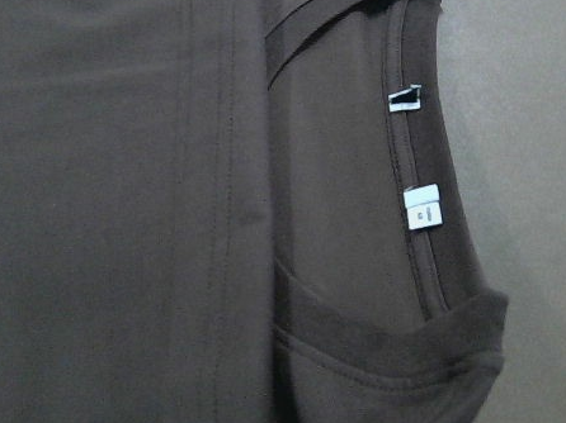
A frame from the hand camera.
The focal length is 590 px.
Compute the depth of pixel (314,132) in camera coordinates. Tell me briefly.
Answer:
It's 9.3 inches away.
What's the 3D distance pixel (487,179) to pixel (468,348)? Tell me briefly.
Answer:
Just about 2.8 inches.
Where along the depth axis is pixel (482,407), counting from the camera? Tell me briefly.
Answer:
Roughly 7.3 inches.
Camera distance of pixel (156,351)? Tell me briefly.
Answer:
Close to 8.0 inches.
